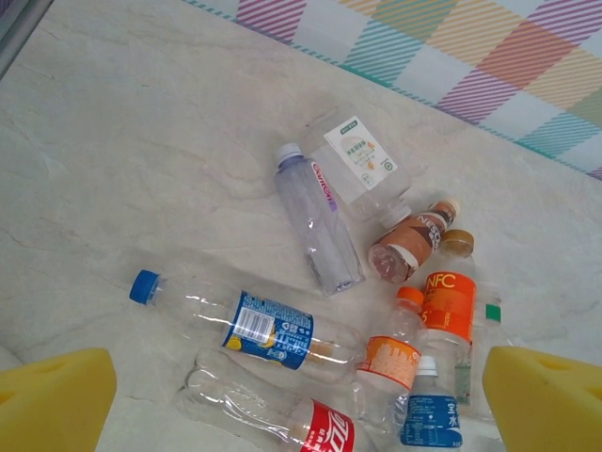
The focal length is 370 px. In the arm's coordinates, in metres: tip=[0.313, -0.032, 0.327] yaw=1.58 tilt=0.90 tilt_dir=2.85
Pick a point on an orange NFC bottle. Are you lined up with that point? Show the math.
Orange NFC bottle: at (448, 301)
Going straight down, the gripper lands at: (193, 376)
Error right in the picture ≈ 0.275 m
Error up in the picture ≈ 0.076 m
Picture right, in the arm's axes = (cos(yaw), sin(yaw)) = (cos(1.58), sin(1.58)) = (-0.009, 1.000)
Picture up, in the arm's axes = (-sin(yaw), cos(yaw)) = (-1.000, -0.009)
Move = error right · picture right + error up · picture up = 0.275 · (-0.009, 1.000) + 0.076 · (-1.000, -0.009) = (-0.078, 0.274) m
Target = tip + move = (0.313, -0.032) + (-0.078, 0.274) = (0.235, 0.242) m
Distance to move = √((-0.078)² + 0.274²) = 0.285 m
Lined up (within 0.02 m)? 0.285 ≥ 0.02, so no
